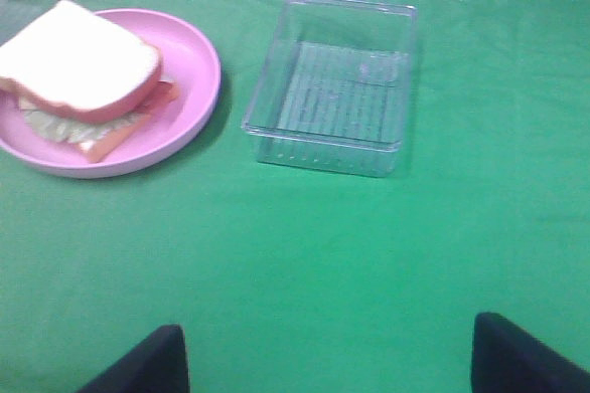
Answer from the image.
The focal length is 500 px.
fingertips to the white bread slice near (72,62) - 42.4 cm
